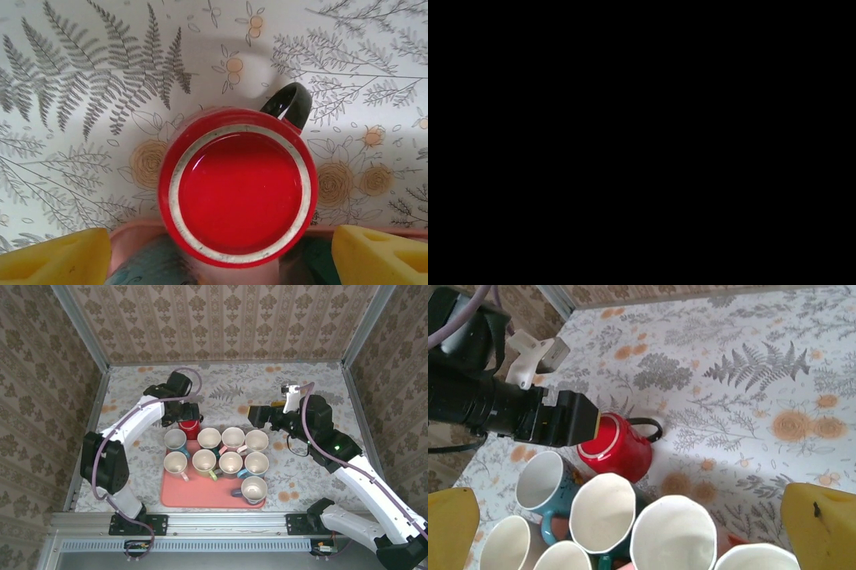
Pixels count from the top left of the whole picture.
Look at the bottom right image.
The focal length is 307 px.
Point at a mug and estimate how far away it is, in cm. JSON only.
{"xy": [617, 448], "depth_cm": 41.0}
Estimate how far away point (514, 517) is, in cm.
38.9
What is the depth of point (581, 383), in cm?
67.1
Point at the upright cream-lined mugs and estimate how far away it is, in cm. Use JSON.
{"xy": [602, 513], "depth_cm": 35.7}
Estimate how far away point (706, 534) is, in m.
0.30
